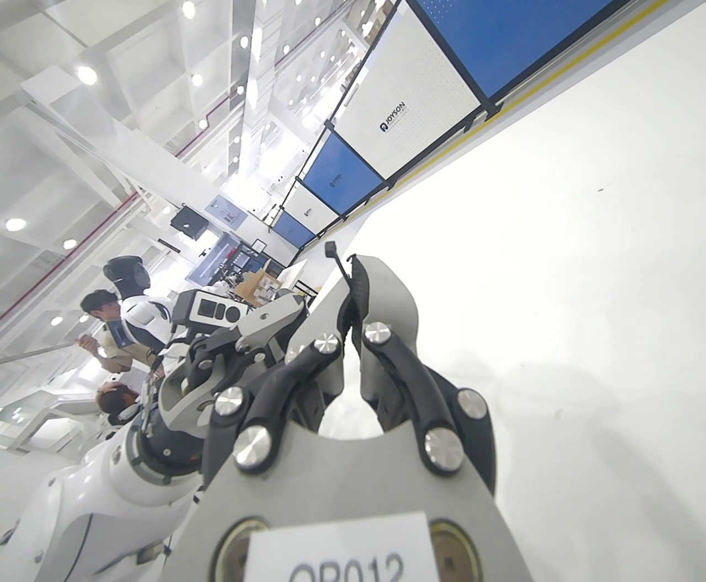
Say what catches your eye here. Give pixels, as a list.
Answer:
- zip tie (337, 263)

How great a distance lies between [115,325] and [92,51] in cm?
388.4

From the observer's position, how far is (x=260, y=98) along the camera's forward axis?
5.008 metres

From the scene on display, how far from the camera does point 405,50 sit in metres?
1.912

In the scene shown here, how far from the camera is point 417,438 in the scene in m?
0.062

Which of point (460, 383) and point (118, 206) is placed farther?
point (118, 206)

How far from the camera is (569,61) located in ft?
4.969

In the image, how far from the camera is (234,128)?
17.189ft

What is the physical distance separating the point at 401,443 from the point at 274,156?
643.1 cm

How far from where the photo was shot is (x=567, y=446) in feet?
0.414

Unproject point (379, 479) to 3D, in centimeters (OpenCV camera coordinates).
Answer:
(0.5, 4.6, 5.5)

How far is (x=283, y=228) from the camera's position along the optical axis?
497.1 centimetres

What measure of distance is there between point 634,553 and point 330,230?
459.3 cm

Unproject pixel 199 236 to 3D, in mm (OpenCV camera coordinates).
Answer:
(-2878, -748, 4485)

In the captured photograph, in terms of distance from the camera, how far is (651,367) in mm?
120

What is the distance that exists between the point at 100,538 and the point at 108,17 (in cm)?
508.5

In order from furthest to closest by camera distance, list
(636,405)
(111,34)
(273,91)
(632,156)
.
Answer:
(273,91), (111,34), (632,156), (636,405)

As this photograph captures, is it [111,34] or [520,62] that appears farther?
[111,34]
